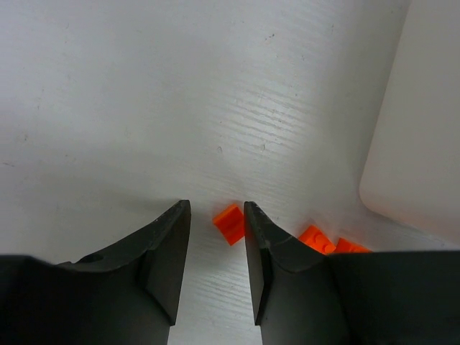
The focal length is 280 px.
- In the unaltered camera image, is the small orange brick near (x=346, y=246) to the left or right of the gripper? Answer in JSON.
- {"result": "right"}
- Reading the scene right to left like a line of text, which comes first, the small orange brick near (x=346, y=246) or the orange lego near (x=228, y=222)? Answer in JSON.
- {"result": "the small orange brick"}
